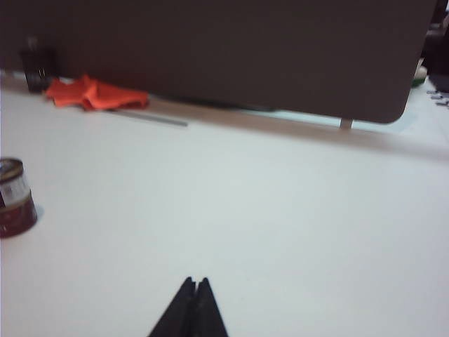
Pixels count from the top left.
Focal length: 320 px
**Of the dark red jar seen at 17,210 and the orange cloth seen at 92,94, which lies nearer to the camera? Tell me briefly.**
I'd say the dark red jar.

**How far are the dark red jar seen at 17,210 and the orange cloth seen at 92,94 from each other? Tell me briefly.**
approx 46.8 centimetres

